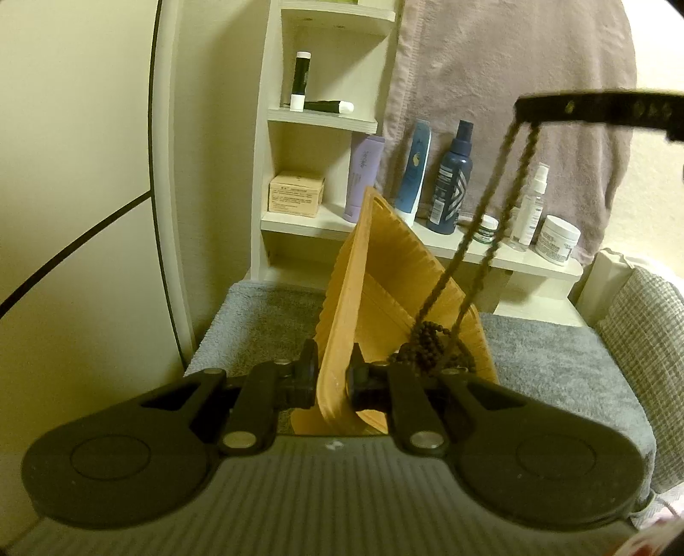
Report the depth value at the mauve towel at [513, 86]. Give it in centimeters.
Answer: 32.8 cm.
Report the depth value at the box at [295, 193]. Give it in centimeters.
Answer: 38.1 cm.
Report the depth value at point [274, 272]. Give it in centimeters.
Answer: 44.8 cm.
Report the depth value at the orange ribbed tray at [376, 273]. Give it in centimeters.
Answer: 35.4 cm.
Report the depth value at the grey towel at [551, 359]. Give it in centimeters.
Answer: 35.7 cm.
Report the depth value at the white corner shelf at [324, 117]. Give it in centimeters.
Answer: 30.7 cm.
